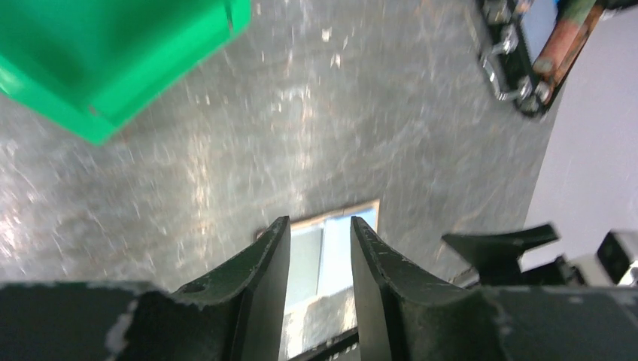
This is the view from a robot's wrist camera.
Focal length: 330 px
Q: Q: lateral offset of the green bin at (96, 53) from the end effector's fingertips. Answer in a sentence.
A: Lining my fingers up with the green bin at (96, 53) takes a sideways move of 5.1 inches left.
Q: Compute the distance along the gripper's forward axis from the finger tips to the green bin at (96, 53). Answer in a sentence.
A: The axial distance from the jaws to the green bin at (96, 53) is 3.9 inches.
